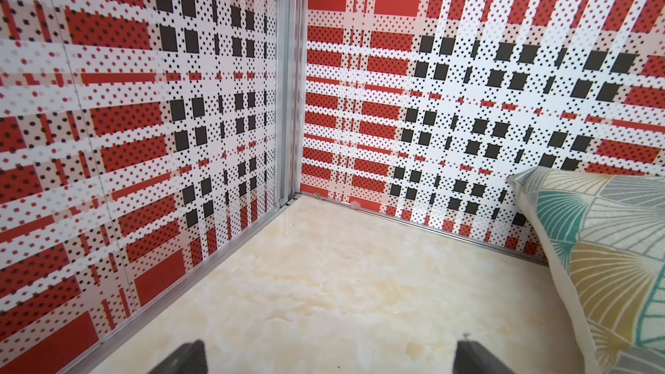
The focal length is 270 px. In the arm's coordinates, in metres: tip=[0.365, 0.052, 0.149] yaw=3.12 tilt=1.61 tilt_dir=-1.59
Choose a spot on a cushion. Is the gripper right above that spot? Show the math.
Cushion: pixel (621, 230)
Where the gripper would land: below the image
Error right in the image ≈ 0.274 m
Error up in the image ≈ 0.151 m
Image right, in the arm's axes = (cos(yaw), sin(yaw)) = (cos(3.12), sin(3.12)) = (-1.000, 0.022)
Image up, in the arm's axes = (-sin(yaw), cos(yaw)) = (-0.022, -1.000)
Move = error right * image right + error up * image up = 0.274 * (-1.000, 0.022) + 0.151 * (-0.022, -1.000) = (-0.277, -0.145) m
Goal = tip + move = (0.365, 0.052) + (-0.277, -0.145) = (0.088, -0.093) m
Distance to move = sqrt((-0.277)^2 + (-0.145)^2) = 0.313 m
Lined up (within 0.02 m)? 0.313 >= 0.02, so no
